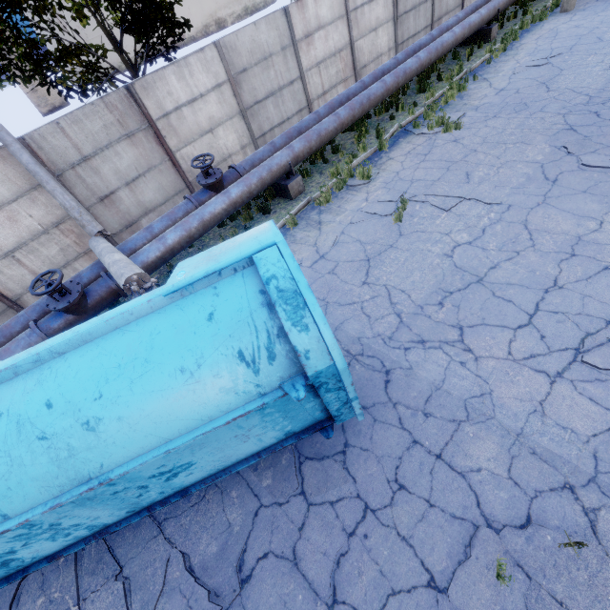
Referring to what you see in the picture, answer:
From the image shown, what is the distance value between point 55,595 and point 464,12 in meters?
21.0

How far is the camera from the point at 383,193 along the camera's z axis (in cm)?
809

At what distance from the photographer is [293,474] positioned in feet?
13.8

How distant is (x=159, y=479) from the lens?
3377 millimetres

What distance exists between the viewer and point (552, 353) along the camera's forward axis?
4.32 m

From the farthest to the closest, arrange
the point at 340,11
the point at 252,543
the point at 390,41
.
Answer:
the point at 390,41
the point at 340,11
the point at 252,543

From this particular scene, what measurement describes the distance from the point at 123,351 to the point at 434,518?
151 inches

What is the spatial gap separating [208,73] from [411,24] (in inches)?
419

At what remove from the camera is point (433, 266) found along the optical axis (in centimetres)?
598

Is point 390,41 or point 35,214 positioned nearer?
point 35,214

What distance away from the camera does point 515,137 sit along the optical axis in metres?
8.04

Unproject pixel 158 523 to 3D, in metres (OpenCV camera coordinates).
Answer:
(-2.08, 3.10, 4.33)

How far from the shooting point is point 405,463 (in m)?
3.96

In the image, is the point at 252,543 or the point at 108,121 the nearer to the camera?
the point at 252,543

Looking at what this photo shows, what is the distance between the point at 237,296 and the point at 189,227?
5268mm

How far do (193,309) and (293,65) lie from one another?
11.5 meters

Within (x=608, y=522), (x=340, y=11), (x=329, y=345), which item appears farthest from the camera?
(x=340, y=11)

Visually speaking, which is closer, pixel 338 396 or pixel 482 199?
pixel 338 396

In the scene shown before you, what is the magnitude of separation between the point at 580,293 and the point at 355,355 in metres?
3.64

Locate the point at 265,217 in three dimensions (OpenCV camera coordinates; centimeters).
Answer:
(-117, -257, 898)

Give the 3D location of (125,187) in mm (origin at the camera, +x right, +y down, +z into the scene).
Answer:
(-5122, -3356, 8695)

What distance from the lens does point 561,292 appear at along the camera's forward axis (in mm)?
4879

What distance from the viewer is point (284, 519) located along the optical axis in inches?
155
